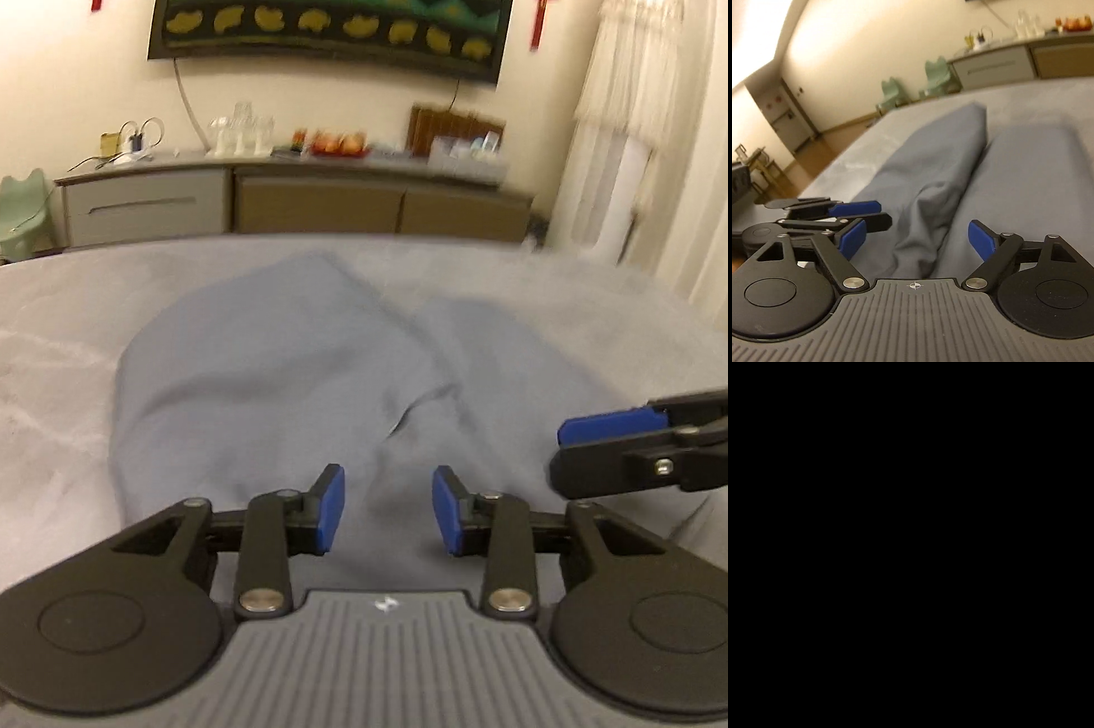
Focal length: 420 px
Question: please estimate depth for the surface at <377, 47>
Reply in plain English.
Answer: Roughly 1.25 m from the viewpoint.

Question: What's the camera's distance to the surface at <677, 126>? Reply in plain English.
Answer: That's 1.25 m.

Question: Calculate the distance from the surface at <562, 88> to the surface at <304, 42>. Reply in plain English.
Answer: roughly 1.27 m

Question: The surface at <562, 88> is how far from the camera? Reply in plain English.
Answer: Looks like 1.55 m.

